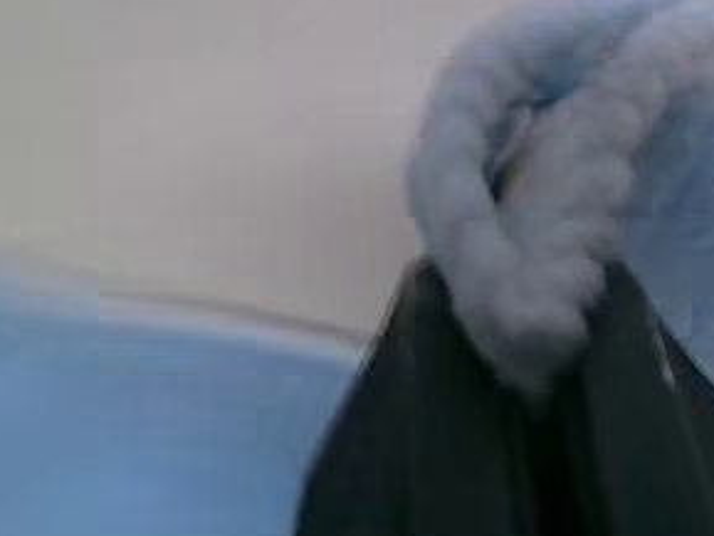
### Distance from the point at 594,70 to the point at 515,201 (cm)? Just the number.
2.0

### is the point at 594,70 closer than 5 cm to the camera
Nope.

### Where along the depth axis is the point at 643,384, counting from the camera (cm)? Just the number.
6.5

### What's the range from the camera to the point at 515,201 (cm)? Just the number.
7.8

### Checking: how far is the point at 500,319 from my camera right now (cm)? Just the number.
6.8

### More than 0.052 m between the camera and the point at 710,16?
Yep.

